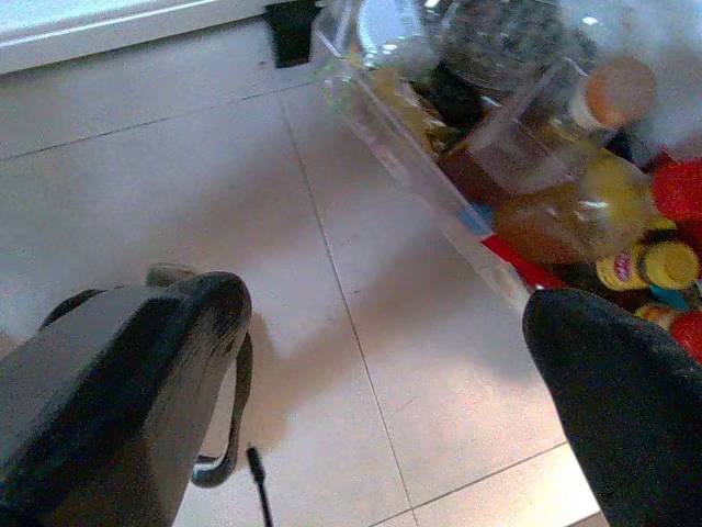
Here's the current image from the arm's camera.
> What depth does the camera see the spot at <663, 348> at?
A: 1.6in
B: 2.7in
B
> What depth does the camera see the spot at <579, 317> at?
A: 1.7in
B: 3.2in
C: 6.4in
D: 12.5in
B
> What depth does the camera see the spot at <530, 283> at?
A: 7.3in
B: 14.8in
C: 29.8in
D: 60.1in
B
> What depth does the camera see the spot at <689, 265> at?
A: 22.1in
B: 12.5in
B
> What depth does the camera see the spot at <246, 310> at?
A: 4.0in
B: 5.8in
A
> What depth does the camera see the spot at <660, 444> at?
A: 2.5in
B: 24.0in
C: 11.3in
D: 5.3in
A
